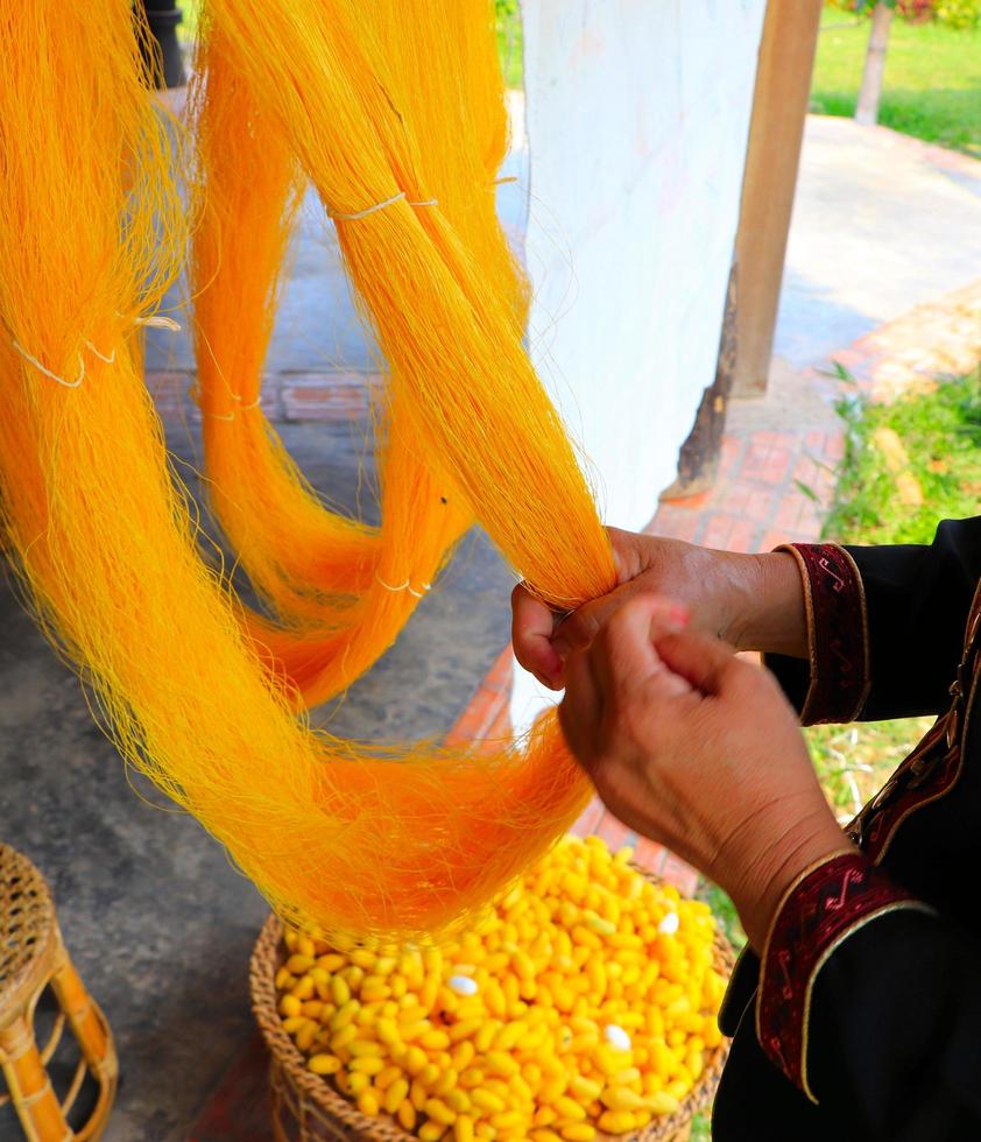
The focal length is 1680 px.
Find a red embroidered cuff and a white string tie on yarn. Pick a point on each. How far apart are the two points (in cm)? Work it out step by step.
Red embroidered cuff: at (812, 946), depth: about 87.2 cm
White string tie on yarn: at (92, 349), depth: about 109.2 cm
Offset across the image: about 54.4 cm
Depth offset = 109.2 - 87.2 = 22.0 cm
Distance = sqrt(offset across the image^2 + depth offset^2) = sqrt(54.4^2 + 22.0^2) = 58.7 cm
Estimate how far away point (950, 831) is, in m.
0.91
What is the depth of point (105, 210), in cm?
109.1
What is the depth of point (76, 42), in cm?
103.2
